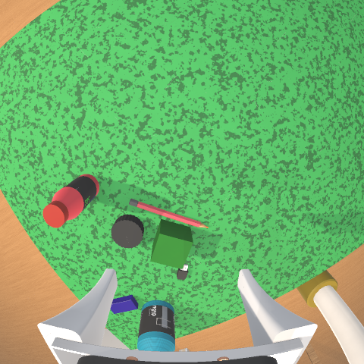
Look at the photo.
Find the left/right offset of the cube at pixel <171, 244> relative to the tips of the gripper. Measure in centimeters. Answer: 0.9 to the left
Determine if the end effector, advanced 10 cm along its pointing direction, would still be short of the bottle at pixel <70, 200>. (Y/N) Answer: Y.
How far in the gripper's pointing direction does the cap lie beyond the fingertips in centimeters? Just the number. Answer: 21.4
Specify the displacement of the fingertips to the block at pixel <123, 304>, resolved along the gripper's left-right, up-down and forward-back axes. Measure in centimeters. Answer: 10.9 to the left; 24.9 down; 22.2 forward
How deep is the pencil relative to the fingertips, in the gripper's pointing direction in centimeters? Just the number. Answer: 22.9
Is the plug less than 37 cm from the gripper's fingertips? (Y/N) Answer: Y.
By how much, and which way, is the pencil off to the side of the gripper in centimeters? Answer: 1.8 to the left
